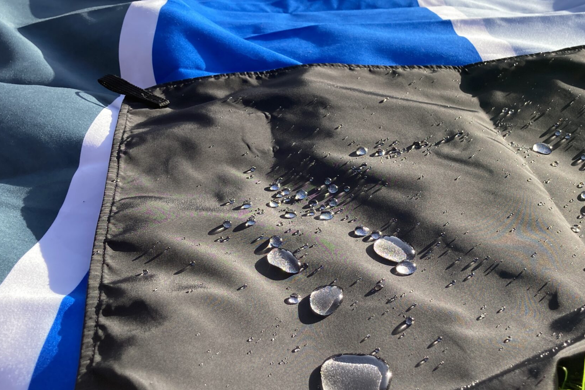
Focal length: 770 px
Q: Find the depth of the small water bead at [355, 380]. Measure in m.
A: 0.380 m.
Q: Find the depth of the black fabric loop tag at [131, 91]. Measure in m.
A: 0.549 m.
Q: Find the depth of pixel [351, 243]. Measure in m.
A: 0.442 m.
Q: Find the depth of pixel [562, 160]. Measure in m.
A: 0.508 m.
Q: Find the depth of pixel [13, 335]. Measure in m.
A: 0.388 m.
